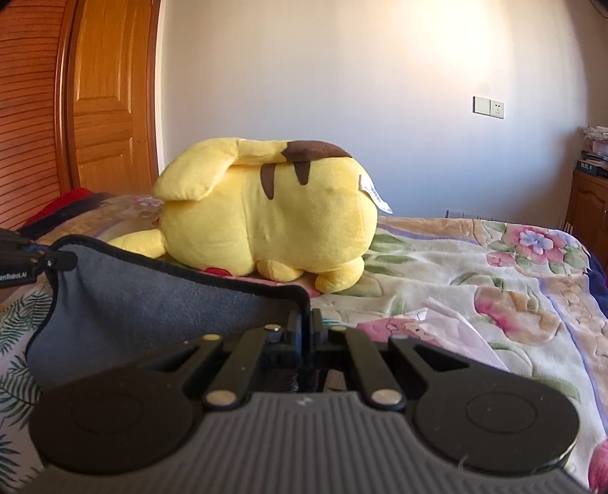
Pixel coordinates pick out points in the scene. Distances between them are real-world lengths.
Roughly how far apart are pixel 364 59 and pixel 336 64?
14.4 centimetres

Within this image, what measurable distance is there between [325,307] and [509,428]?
34.6 centimetres

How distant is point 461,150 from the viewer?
1.167m

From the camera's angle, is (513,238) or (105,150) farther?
(105,150)

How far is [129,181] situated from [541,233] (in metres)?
1.942

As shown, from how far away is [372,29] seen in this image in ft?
3.426

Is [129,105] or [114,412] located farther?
[129,105]

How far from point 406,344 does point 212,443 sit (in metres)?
0.062

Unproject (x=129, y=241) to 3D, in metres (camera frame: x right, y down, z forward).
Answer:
(-0.309, -0.014, 0.428)

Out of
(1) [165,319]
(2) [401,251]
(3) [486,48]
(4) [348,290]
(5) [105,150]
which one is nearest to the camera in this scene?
(1) [165,319]

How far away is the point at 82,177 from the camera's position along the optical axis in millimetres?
1081

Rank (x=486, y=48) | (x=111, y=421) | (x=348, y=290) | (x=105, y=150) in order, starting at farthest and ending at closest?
(x=105, y=150)
(x=486, y=48)
(x=348, y=290)
(x=111, y=421)

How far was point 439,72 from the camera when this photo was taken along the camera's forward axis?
104.5 centimetres

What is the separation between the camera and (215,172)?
0.418 meters

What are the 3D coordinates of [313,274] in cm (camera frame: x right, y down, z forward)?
(1.3, 4.2, 46.9)

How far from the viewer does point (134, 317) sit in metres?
0.178

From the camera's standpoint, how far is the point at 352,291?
42.4cm

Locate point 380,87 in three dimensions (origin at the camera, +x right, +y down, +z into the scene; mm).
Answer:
(364, -779, 1169)

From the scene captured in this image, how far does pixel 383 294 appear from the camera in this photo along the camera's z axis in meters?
0.407

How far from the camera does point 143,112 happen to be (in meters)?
1.413

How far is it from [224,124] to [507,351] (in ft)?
5.370

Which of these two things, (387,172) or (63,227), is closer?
(63,227)

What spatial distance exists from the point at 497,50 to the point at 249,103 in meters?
1.371
